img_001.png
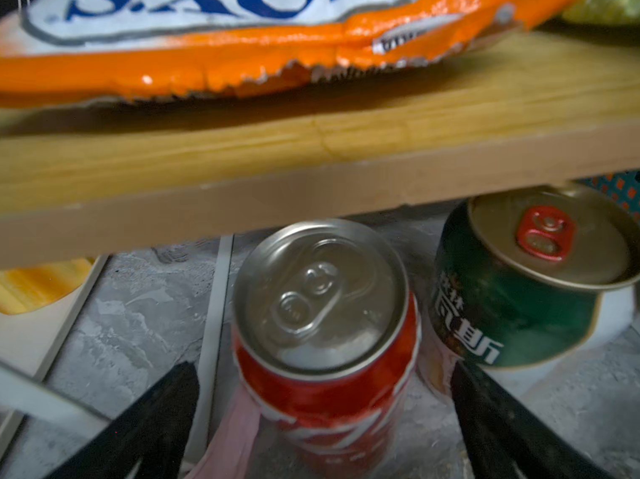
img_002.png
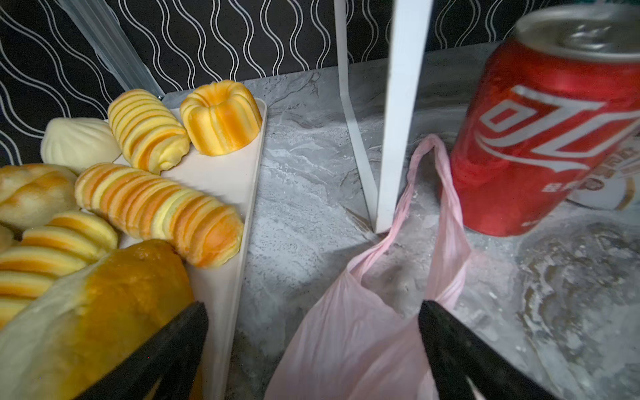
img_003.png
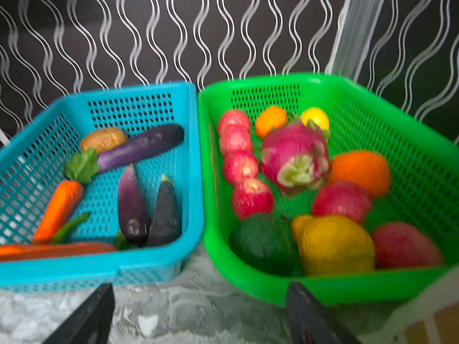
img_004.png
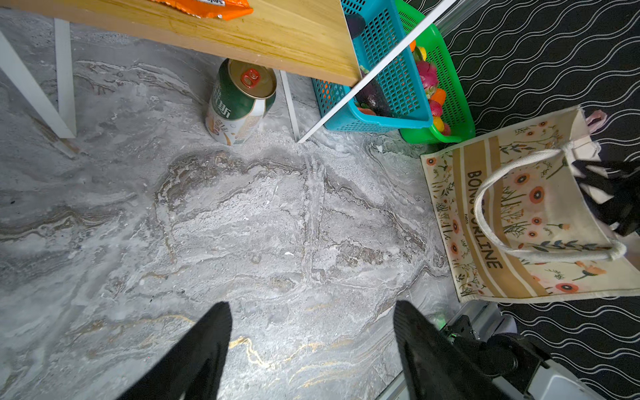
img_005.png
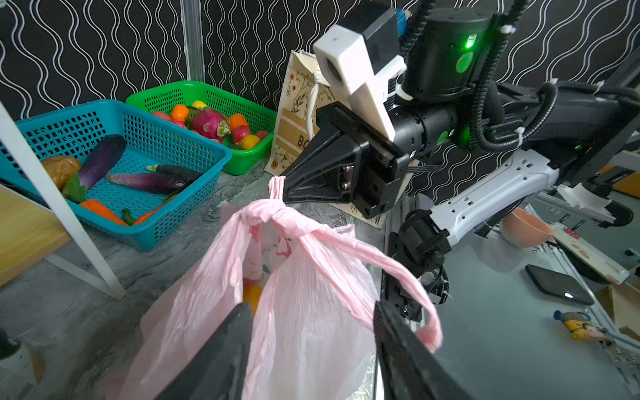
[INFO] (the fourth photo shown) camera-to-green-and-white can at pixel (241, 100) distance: 23.7 centimetres.
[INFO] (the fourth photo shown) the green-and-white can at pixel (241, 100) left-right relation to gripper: Left.
